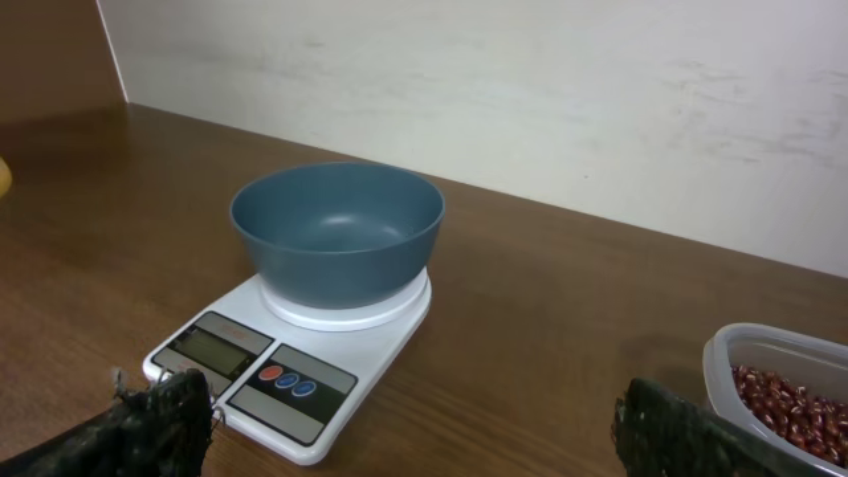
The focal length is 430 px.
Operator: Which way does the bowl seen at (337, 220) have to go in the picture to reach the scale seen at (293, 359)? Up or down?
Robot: Down
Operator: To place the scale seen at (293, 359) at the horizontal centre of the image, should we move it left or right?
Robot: Right
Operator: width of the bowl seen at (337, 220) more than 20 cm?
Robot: No
